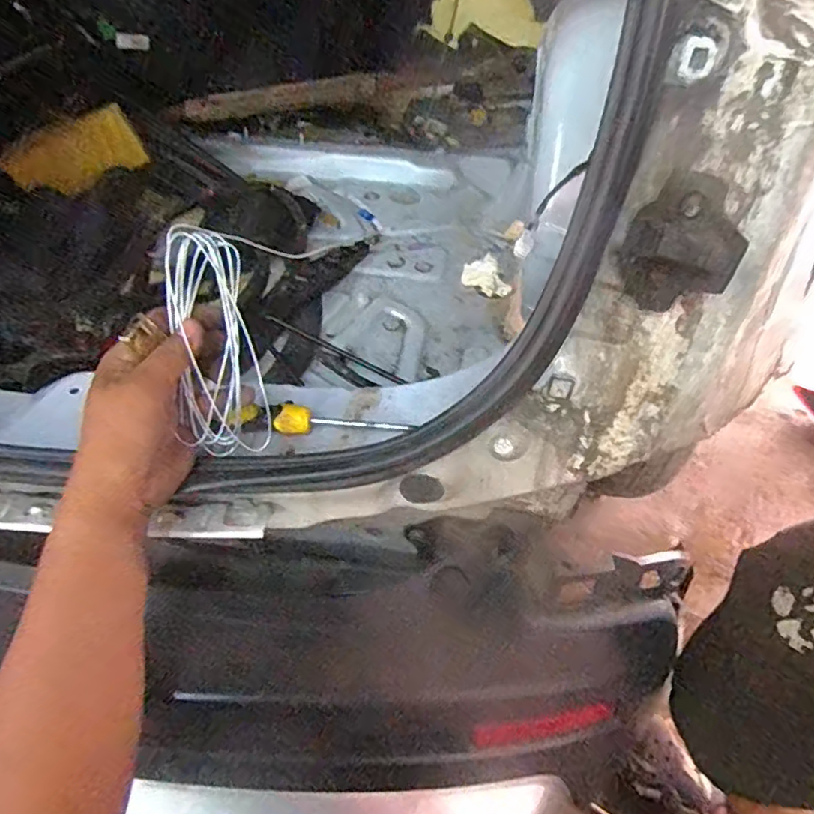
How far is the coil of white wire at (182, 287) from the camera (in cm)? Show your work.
Edges: (196, 226), (232, 454)
True span ≈ 16.9 cm
Span in the image = √((232 − 196)² + (454 − 226)²) = 231 px
Focal length ≈ 570 px
Distance = focal length × true span ÷ span in the image = 570 × 16.9 ÷ 231 = 41.7 cm
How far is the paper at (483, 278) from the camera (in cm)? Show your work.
Edges: (484, 255), (505, 296)
True span ≈ 8.1 cm
Span in the image = √((505 − 484)² + (296 − 255)²) = 46 px
Distance = focal length × true span ÷ span in the image = 570 × 8.1 ÷ 46 = 100.4 cm
